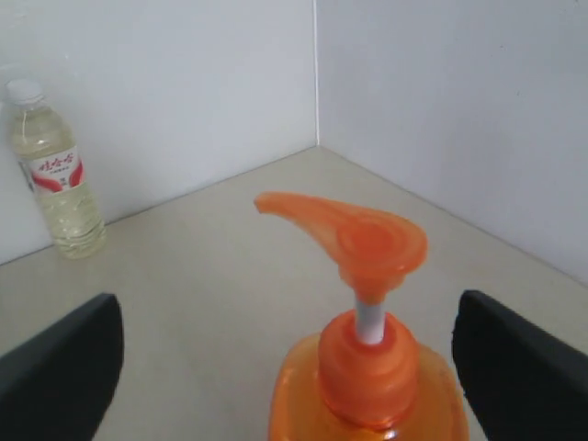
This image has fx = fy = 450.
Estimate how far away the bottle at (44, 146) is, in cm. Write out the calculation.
True span ≈ 21.9 cm
Edge pixels: (15, 79), (91, 253)
Span in pixels = √((91 − 15)² + (253 − 79)²) = 190 px
Distance from the camera = focal length × true span ÷ span in pixels = 450 × 21.9 ÷ 190 = 51.9 cm
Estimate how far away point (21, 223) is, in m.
0.57
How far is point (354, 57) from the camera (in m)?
0.64
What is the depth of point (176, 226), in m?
0.62
